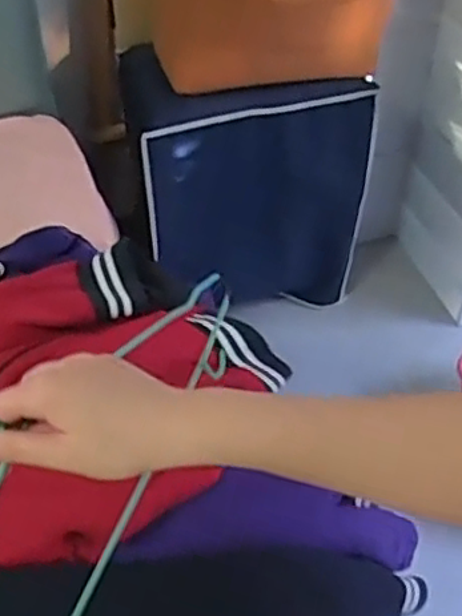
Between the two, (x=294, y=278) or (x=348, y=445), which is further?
(x=294, y=278)

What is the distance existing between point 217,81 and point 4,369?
74.0 cm

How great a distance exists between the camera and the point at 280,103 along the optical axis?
4.317ft

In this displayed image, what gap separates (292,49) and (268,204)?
0.36 m

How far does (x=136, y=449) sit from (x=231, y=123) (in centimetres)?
98.5

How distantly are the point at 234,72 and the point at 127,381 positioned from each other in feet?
3.08

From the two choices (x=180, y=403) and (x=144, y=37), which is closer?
(x=180, y=403)

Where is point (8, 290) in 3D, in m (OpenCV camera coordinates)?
(-0.231, -0.019, 0.819)

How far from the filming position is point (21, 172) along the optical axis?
4.062 ft

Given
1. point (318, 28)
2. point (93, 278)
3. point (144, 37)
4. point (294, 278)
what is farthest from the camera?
point (294, 278)

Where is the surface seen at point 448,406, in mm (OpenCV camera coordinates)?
(117, 53, 430)

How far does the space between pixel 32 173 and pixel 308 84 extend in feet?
1.57

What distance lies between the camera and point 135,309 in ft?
2.62

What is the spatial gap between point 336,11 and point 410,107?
16.06 inches

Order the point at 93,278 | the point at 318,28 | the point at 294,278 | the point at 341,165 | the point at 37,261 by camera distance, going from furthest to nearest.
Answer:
the point at 294,278 > the point at 341,165 > the point at 318,28 > the point at 37,261 > the point at 93,278

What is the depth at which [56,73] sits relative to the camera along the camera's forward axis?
152.4 cm

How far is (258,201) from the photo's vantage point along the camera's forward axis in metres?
1.50

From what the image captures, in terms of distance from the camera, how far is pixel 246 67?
49.63 inches

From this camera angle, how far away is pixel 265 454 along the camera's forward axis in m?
0.42

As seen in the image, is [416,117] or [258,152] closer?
[258,152]

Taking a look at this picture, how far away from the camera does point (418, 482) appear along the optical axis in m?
0.42

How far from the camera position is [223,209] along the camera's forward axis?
1.50 m

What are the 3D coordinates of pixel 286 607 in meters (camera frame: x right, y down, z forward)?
(0.047, 0.253, 0.683)
